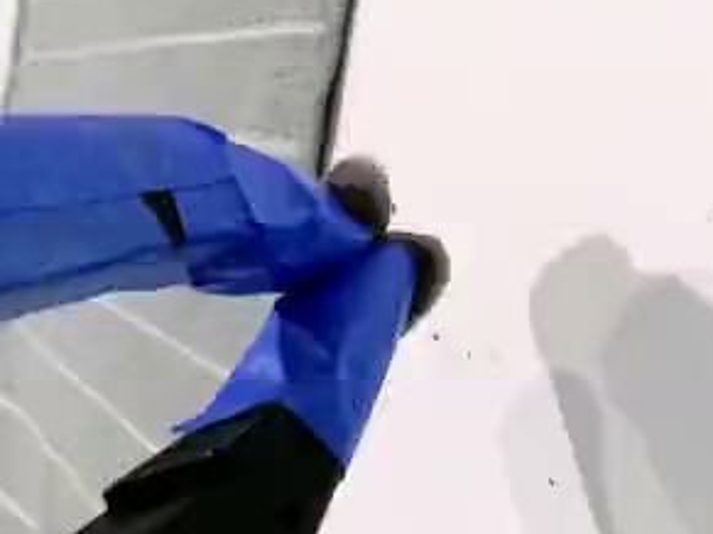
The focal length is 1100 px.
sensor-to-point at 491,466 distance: 16.1 cm
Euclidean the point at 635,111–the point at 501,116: 2.9 cm
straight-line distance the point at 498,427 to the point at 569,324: 2.1 cm
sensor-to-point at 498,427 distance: 16.0 cm
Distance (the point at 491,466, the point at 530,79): 5.6 cm
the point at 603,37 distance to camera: 14.7 cm
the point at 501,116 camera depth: 16.6 cm
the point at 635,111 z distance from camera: 14.1 cm
